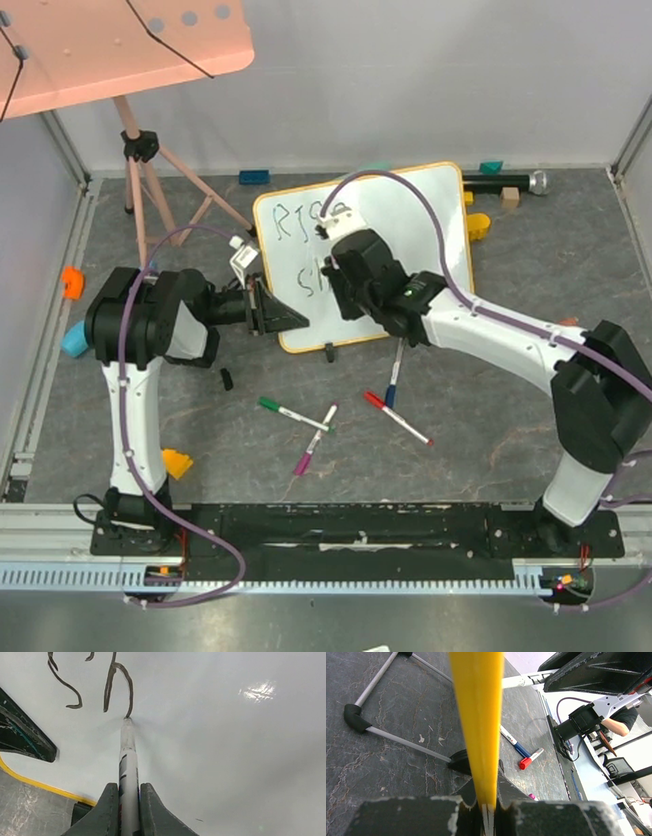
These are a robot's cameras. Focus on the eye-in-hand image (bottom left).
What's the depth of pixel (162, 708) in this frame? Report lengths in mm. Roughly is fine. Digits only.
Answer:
171
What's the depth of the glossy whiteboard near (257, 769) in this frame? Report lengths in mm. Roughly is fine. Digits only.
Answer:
187
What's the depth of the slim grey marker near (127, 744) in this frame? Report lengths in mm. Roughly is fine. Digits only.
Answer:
159
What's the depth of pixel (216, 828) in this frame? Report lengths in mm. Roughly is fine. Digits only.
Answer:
234
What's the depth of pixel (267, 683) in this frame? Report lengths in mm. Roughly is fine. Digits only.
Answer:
150
